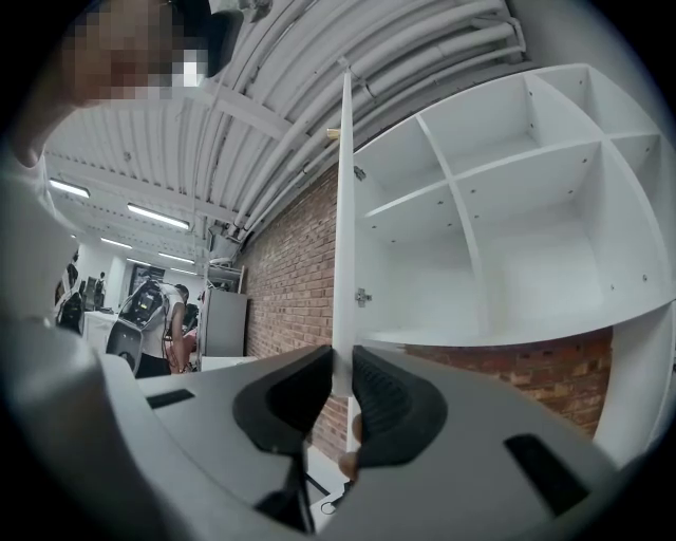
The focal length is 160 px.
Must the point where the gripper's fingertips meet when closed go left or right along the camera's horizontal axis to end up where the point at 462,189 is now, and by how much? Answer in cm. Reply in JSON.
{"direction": "right", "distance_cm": 28.3}

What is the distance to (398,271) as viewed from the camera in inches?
22.67

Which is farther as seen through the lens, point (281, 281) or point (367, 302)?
point (281, 281)

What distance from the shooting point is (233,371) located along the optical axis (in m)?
0.062

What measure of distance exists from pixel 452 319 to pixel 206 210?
3.339 metres

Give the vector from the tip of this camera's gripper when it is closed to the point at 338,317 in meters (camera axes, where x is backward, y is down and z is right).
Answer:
(-0.003, -0.017, 0.005)

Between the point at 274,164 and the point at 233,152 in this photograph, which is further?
the point at 233,152

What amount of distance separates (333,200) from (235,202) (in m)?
2.078

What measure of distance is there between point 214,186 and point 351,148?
2761 millimetres

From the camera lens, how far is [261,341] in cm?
154.6

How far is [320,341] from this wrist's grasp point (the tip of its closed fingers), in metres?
0.900

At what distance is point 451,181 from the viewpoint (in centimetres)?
27.3

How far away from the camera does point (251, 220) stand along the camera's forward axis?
2.022 metres

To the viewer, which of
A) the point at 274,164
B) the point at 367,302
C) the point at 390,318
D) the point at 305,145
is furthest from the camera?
the point at 274,164

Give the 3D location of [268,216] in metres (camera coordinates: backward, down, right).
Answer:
(-2.228, -0.766, -1.084)

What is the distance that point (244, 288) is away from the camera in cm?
246.6

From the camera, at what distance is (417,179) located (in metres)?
0.591

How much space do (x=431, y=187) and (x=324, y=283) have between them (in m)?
0.796

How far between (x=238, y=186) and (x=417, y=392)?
2670 mm

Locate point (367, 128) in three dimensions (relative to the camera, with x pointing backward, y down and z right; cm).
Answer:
(-96.2, -103.4, 19.7)

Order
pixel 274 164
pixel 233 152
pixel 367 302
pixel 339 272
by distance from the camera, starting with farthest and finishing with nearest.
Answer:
pixel 233 152
pixel 274 164
pixel 367 302
pixel 339 272

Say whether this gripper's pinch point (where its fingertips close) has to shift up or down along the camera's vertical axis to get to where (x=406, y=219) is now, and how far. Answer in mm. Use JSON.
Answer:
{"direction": "up", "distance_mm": 190}

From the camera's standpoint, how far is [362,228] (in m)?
0.482

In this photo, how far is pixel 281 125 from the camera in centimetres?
111.2

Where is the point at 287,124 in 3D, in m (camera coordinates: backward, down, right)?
(-1.162, -1.343, -0.497)

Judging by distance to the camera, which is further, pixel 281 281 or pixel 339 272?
pixel 281 281

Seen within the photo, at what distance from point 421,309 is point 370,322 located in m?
0.198
